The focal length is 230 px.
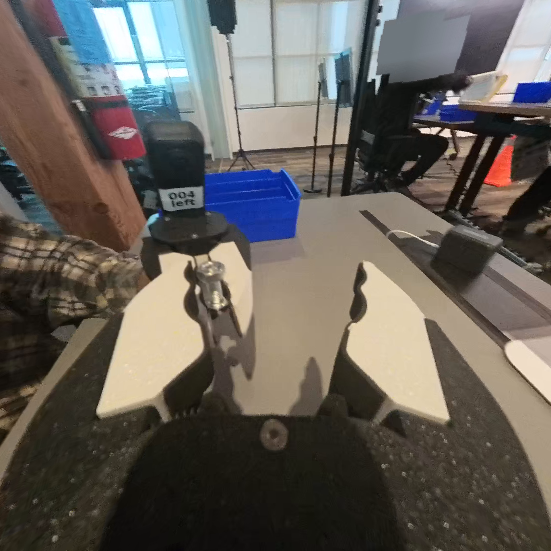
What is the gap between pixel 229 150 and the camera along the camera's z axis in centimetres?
438.4

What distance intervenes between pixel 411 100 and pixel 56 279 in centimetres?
252.3

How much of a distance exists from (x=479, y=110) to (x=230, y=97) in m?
3.874

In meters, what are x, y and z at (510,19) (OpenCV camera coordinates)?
(3.072, -3.339, 3.020)

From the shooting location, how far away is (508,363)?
28.3cm

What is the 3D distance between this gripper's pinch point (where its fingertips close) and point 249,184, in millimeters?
548

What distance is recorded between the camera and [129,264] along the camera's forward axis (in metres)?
0.317

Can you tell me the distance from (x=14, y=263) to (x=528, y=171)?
3069 millimetres

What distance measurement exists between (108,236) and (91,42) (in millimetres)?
449

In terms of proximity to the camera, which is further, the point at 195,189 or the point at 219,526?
the point at 195,189

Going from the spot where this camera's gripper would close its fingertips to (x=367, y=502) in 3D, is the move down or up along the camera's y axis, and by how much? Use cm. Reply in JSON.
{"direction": "down", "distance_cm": 4.9}

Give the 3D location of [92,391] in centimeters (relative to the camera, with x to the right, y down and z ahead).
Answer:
(-4.8, 3.0, 6.0)

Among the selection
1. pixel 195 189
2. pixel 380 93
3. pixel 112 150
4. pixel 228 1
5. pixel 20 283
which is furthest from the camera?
pixel 228 1

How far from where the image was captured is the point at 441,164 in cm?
363.9

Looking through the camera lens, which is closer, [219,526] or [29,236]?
[219,526]

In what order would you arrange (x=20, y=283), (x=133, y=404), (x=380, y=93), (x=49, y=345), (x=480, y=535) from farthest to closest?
1. (x=380, y=93)
2. (x=49, y=345)
3. (x=20, y=283)
4. (x=133, y=404)
5. (x=480, y=535)

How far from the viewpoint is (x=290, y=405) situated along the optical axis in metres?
0.255

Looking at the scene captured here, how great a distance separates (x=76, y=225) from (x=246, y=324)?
784 millimetres

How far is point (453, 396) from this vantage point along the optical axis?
61mm

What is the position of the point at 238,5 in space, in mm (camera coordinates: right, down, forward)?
(-559, -4099, 3507)

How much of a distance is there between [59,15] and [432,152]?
8.123 feet

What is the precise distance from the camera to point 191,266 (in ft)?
0.389

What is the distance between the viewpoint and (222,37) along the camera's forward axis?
11.686 ft

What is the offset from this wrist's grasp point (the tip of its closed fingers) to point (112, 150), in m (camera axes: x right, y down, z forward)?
(-0.436, -0.325, 0.474)

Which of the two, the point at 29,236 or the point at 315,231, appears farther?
the point at 315,231

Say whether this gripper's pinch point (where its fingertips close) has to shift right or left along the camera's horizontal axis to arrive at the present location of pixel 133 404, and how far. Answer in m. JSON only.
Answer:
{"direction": "left", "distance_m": 0.036}

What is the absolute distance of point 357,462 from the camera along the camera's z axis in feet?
0.149
